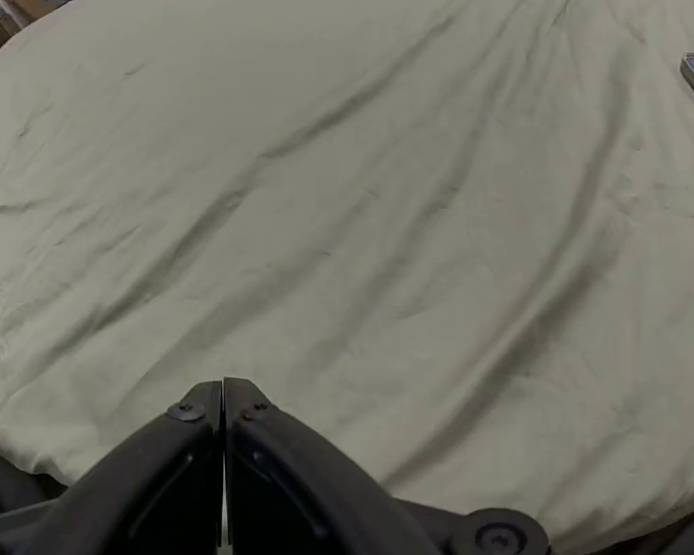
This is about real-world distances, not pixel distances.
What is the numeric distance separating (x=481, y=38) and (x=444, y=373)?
0.23 metres

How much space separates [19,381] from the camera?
0.573 ft

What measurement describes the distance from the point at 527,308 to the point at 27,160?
17.82 inches

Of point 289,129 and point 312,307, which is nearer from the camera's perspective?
point 312,307

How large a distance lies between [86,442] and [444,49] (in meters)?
0.33

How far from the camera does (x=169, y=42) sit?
351 millimetres

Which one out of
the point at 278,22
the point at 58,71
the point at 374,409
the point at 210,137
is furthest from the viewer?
the point at 58,71

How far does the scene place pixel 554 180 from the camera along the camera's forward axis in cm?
17.9

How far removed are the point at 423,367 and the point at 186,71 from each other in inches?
12.67

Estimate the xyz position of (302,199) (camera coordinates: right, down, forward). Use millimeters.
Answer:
(-23, -41, 205)

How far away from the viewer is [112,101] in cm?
31.0

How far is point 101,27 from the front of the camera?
0.48 metres

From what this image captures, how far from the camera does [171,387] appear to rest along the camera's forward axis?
16.6 centimetres

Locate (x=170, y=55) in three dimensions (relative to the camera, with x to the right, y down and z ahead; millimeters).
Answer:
(-175, -233, 331)

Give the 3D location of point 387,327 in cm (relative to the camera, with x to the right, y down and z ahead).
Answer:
(1.7, 2.1, 16.6)

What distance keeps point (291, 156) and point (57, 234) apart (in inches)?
7.25

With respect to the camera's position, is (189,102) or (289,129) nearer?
(289,129)

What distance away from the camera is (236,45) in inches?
12.07

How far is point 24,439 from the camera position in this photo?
0.16 m

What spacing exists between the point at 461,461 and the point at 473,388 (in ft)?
0.09

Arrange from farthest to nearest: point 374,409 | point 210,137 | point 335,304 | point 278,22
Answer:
point 278,22
point 210,137
point 335,304
point 374,409

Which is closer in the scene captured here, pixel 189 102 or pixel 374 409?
pixel 374 409

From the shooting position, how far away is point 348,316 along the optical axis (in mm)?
170
